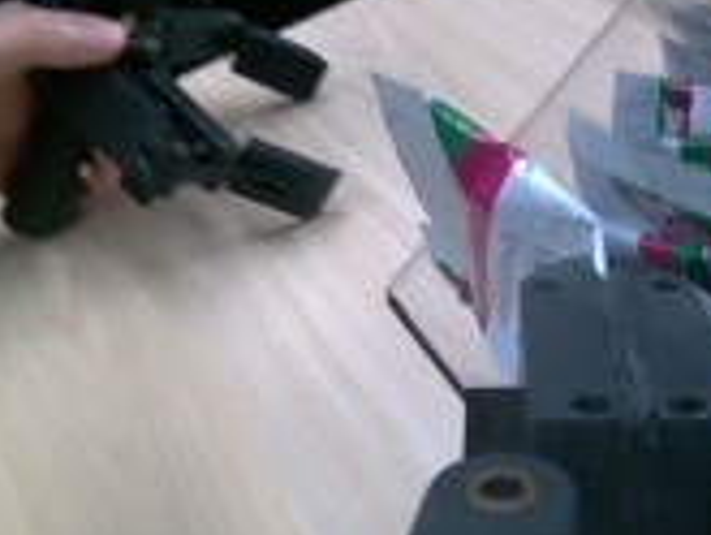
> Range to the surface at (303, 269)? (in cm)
36.3 centimeters
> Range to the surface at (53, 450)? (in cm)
33.3 centimeters
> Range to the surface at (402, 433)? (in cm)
28.9 centimeters
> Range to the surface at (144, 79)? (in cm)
36.6 centimeters
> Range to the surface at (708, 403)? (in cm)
7.6 centimeters
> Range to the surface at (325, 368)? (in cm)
32.0 centimeters
